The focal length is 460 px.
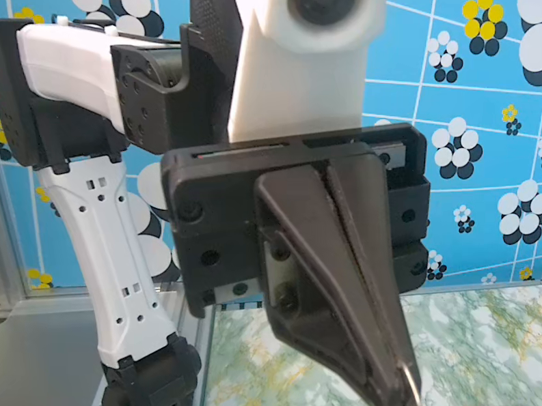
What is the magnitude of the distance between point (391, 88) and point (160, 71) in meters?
0.544

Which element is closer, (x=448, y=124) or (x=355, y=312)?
(x=355, y=312)

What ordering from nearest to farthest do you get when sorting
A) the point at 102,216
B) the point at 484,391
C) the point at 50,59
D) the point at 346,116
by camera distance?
the point at 346,116, the point at 50,59, the point at 102,216, the point at 484,391

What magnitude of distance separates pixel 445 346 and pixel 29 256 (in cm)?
66.5

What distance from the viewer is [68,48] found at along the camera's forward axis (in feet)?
1.345

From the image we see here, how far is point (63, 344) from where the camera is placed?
0.776 metres

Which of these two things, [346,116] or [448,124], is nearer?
[346,116]

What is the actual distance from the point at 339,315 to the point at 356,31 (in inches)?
3.15

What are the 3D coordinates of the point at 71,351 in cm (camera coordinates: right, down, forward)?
(-26.3, 19.7, 76.4)

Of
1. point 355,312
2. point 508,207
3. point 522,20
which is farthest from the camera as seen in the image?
point 508,207

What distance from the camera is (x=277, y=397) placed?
2.153 ft

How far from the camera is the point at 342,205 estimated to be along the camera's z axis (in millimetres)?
153

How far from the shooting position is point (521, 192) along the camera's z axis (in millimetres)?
834

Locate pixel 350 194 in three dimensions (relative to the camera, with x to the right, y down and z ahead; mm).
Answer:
(28, -3, 155)

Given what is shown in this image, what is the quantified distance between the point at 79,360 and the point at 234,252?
0.638 metres

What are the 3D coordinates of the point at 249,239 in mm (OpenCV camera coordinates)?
(-6, 13, 181)

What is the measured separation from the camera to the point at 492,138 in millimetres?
789

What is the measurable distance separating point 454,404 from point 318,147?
23.00 inches

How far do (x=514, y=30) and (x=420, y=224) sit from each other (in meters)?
0.679

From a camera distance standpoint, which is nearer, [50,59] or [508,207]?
[50,59]

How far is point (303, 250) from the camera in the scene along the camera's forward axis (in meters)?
0.145

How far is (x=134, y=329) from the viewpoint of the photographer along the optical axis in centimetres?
52.5

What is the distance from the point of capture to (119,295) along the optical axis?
20.22 inches
